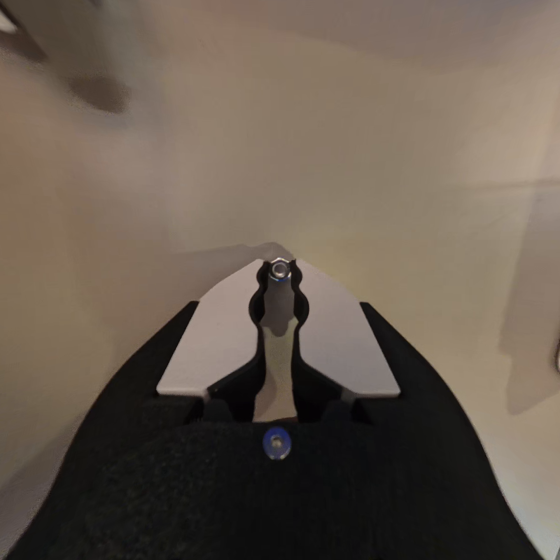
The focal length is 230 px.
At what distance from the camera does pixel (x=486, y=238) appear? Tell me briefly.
About 6.8 inches.
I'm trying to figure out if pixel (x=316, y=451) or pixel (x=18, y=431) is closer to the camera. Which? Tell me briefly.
Pixel (x=316, y=451), it seems.
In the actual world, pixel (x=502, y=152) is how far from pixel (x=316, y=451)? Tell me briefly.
Around 8.6 inches, point to point.
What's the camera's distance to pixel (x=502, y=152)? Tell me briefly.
6.3 inches.
